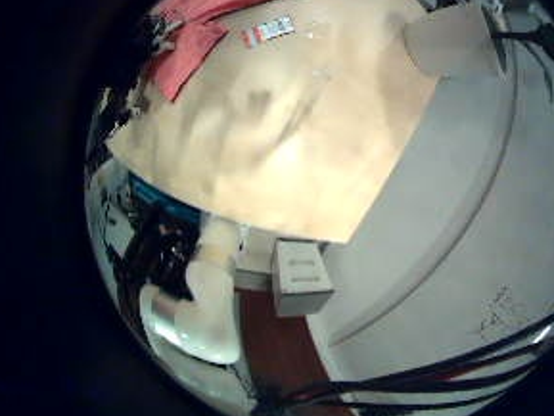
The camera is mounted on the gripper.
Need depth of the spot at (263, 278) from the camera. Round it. ~64 in.
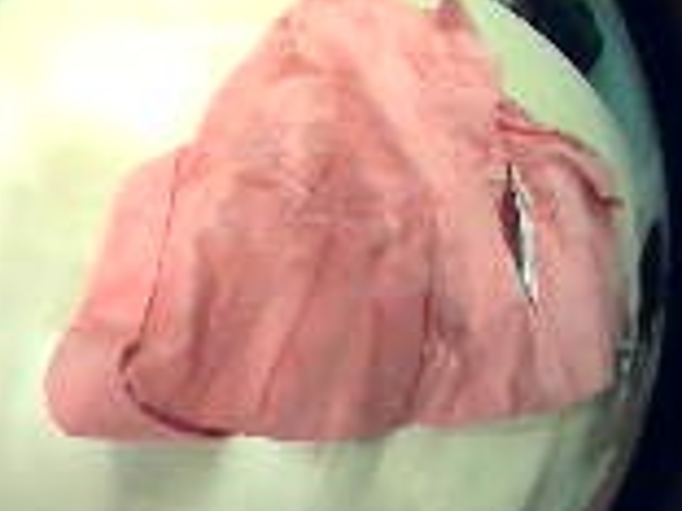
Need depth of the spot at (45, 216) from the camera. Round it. ~6 in.
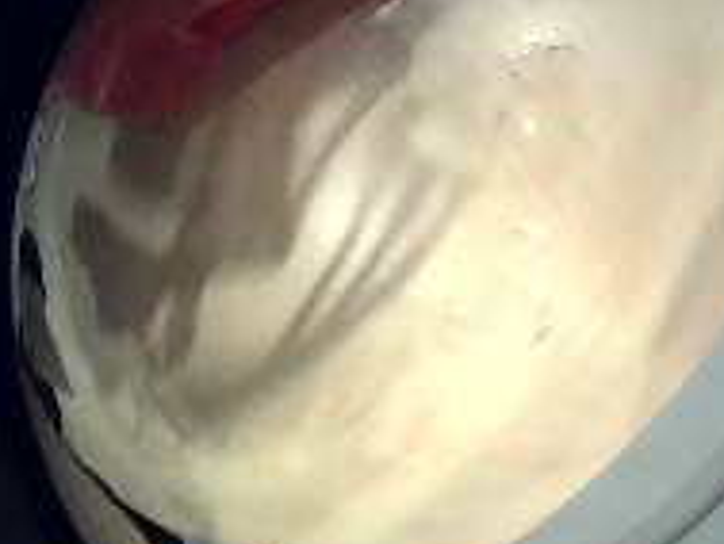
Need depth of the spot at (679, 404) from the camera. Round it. ~13 in.
